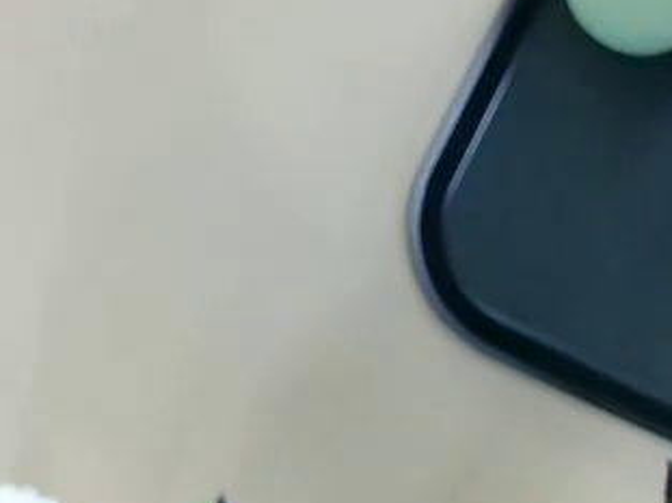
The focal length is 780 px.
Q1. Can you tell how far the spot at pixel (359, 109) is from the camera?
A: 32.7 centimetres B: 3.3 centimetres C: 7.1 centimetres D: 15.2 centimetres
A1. A: 32.7 centimetres

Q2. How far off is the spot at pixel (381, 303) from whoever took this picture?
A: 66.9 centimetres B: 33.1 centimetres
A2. B: 33.1 centimetres

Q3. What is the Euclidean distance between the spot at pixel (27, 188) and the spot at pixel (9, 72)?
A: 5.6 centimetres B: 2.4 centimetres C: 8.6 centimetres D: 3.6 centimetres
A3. A: 5.6 centimetres

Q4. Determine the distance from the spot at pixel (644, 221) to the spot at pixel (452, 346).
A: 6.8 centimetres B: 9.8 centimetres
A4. B: 9.8 centimetres

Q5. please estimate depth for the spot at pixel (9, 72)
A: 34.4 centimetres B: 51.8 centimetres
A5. A: 34.4 centimetres

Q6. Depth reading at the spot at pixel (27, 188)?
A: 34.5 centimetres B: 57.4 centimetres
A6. A: 34.5 centimetres

